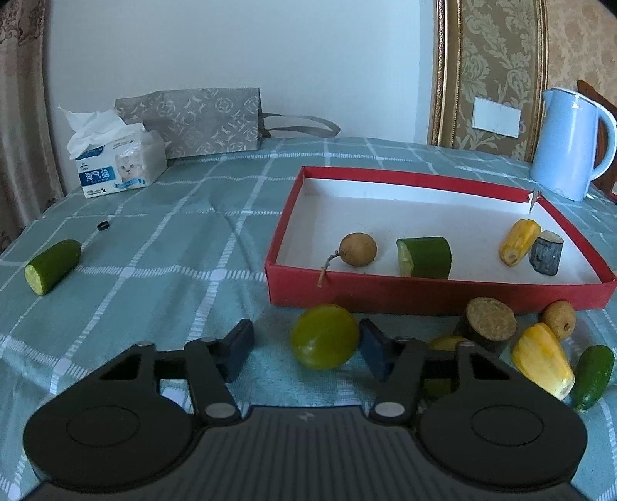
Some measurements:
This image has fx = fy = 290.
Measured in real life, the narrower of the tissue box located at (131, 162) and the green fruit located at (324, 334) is the green fruit.
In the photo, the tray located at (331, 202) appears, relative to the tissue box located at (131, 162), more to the right.
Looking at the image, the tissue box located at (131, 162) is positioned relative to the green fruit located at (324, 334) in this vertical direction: up.
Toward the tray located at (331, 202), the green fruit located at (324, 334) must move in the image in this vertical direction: up.
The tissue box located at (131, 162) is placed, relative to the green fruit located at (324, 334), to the left in this shot.
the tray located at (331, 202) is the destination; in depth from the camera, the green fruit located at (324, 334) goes farther
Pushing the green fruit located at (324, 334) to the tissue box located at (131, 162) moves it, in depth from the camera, farther
